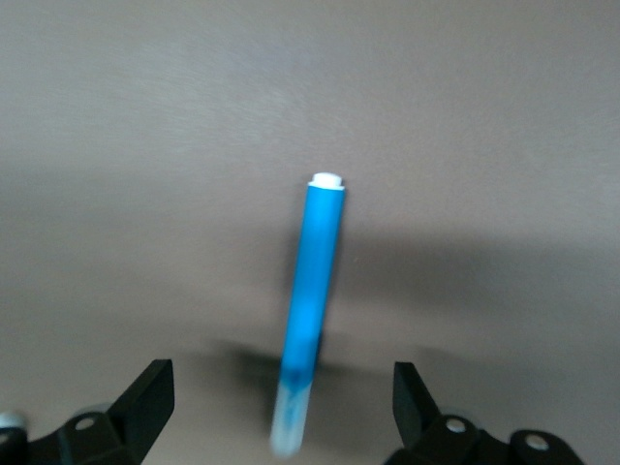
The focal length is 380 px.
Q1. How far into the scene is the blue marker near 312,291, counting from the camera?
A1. approximately 16.5 cm

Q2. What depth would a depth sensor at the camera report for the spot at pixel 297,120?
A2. approximately 16.8 cm

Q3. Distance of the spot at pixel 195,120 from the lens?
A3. approximately 17.2 cm

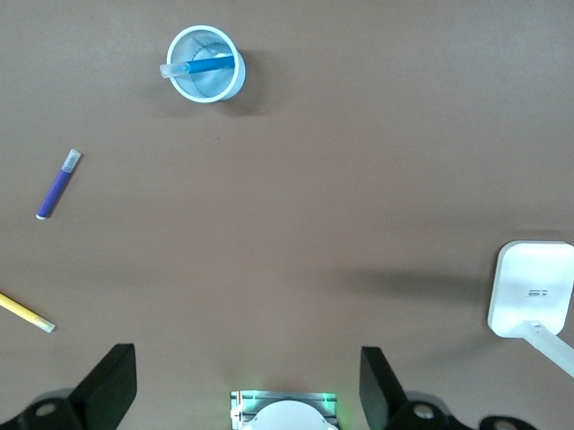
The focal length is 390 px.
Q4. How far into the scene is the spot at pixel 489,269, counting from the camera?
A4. approximately 63.8 cm

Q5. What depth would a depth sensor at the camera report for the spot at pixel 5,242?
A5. approximately 64.1 cm

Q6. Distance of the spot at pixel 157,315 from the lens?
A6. approximately 67.1 cm

